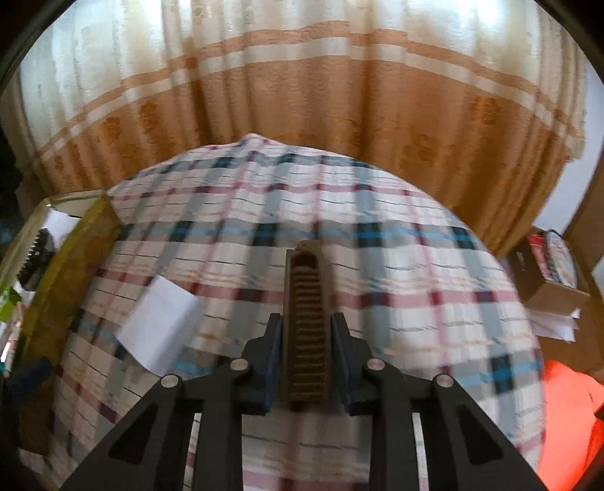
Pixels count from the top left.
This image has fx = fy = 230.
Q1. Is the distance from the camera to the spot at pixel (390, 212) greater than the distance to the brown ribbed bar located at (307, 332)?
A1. yep

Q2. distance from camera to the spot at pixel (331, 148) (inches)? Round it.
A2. The depth is 15 inches.

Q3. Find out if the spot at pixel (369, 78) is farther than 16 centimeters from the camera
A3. yep

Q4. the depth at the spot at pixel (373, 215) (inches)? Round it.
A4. Maybe 7 inches.

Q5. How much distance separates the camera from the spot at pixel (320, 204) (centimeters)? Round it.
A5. I'd say 19 centimeters.

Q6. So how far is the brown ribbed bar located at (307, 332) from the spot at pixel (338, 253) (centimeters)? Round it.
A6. Straight line: 7 centimeters.

